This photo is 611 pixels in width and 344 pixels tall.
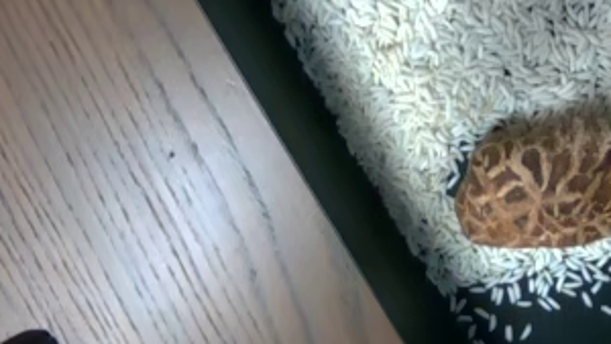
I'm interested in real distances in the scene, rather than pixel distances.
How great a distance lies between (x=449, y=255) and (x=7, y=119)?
6.70 inches

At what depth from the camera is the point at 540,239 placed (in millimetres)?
208

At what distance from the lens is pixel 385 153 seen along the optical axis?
23.1cm

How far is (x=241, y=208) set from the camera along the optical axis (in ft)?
0.817

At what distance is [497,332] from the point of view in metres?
0.242

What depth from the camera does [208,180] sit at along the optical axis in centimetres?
24.8

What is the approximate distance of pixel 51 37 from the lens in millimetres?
245

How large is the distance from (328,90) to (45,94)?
105mm

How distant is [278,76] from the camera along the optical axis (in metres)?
0.227

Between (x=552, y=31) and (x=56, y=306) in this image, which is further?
(x=56, y=306)

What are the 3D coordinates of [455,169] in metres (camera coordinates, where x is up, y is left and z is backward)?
(0.001, -0.053, -0.228)

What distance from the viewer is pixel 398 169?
23.2 cm

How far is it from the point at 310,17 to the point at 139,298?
0.417 ft

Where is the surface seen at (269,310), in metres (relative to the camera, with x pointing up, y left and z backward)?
(-0.052, 0.013, -0.258)

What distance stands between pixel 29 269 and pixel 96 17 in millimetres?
103

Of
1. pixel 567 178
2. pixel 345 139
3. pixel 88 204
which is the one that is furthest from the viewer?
pixel 88 204

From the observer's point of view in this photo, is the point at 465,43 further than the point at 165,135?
No

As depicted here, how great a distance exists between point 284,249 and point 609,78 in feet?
0.428

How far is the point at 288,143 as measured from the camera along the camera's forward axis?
23.1cm

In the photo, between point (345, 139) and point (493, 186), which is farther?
point (345, 139)

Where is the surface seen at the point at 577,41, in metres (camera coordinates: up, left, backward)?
(0.043, -0.090, -0.209)

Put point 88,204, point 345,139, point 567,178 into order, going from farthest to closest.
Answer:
point 88,204
point 345,139
point 567,178

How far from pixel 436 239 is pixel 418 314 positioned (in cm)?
2.8
